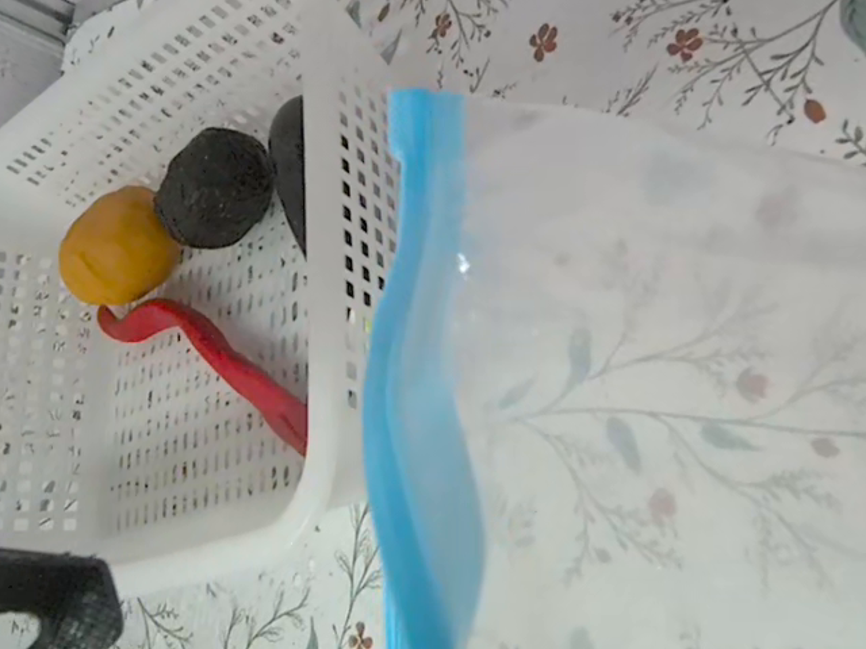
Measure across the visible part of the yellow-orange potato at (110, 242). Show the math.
Real span ≈ 6.1 cm
Edges: (91, 204), (140, 302)
Apparent span = √((140 - 91)² + (302 - 204)²) = 110 px
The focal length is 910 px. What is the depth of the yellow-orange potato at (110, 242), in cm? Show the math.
Distance = focal length × real span / apparent span = 910 × 6.1 / 110 = 50.5 cm
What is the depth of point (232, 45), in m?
0.464
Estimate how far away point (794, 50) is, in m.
0.344
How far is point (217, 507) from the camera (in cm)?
49.1
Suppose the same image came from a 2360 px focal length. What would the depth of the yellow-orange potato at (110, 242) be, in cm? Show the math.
Distance = focal length × real span / apparent span = 2360 × 6.1 / 110 = 130.9 cm
